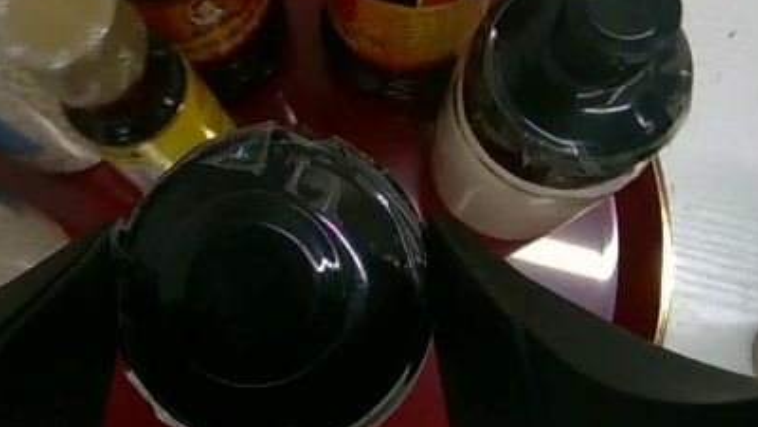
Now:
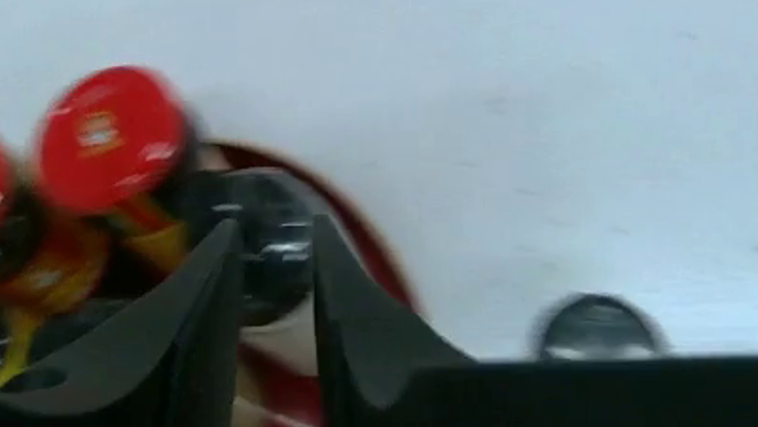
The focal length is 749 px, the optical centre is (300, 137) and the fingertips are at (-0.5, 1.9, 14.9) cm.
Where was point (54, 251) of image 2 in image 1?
out of view
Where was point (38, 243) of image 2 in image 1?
out of view
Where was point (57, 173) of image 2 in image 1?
out of view
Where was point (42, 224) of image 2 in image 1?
out of view
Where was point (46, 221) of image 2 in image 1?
out of view
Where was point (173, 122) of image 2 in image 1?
out of view
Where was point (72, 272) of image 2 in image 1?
[237, 13]
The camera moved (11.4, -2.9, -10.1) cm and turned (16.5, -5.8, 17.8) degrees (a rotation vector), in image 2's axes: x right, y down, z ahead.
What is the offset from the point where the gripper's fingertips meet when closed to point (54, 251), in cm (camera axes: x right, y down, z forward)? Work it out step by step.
Match in image 1: out of view, so can't triangulate
Depth ≈ 34.5 cm
Right of the camera = (x − centre x) × depth ÷ focal length = (54 − 300) × 34.5 ÷ 749 = -11.3 cm
Down from the camera = (y − centre y) × depth ÷ focal length = (251 − 137) × 34.5 ÷ 749 = 5.3 cm
Offset = (right, down, depth) − fingertips = (-11.3, 5.3, 34.5) − (-0.5, 1.9, 14.9) = (-10.8, 3.4, 19.6) cm
Between the fingers? no
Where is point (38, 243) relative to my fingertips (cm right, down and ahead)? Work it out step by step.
Match in image 1: out of view, so can't triangulate
Depth ≈ 33.4 cm
Right of the camera = (x − centre x) × depth ÷ focal length = (38 − 300) × 33.4 ÷ 749 = -11.7 cm
Down from the camera = (y − centre y) × depth ÷ focal length = (243 − 137) × 33.4 ÷ 749 = 4.7 cm
Offset = (right, down, depth) − fingertips = (-11.7, 4.7, 33.4) − (-0.5, 1.9, 14.9) = (-11.2, 2.8, 18.5) cm
Between the fingers? no
